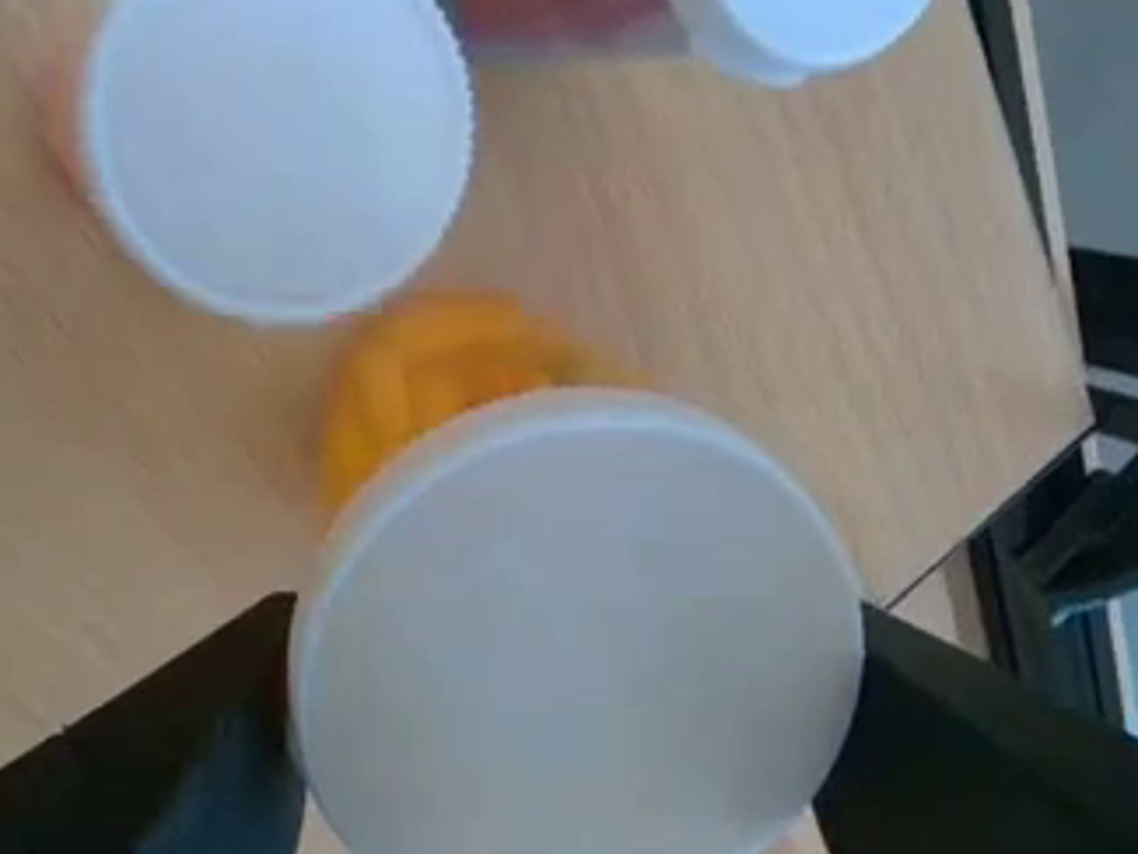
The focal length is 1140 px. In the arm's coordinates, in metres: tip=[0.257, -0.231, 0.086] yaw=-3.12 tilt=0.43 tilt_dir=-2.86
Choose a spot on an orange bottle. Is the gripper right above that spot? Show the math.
Orange bottle: pixel (565, 670)
Spot straight below the gripper: (557, 638)
Error right in the picture ≈ -0.010 m
Error up in the picture ≈ 0.007 m (as if seen from straight overhead; perspective puts the point's pixel below the landing spot)
Picture right, in the arm's axes = (cos(yaw), sin(yaw)) = (cos(-3.12), sin(-3.12)) = (-1.000, -0.022)
Picture up, in the arm's axes = (-sin(yaw), cos(yaw)) = (0.022, -1.000)
Move = error right × picture right + error up × picture up = -0.010 × (-1.000, -0.022) + 0.007 × (0.022, -1.000) = (0.010, -0.007) m
New position = tip + move = (0.257, -0.231) + (0.010, -0.007) = (0.267, -0.238) m
Length of the move = √(0.010² + (-0.007)²) = 0.012 m
Lined up (within 0.02 m)? 0.012 < 0.02, so yes
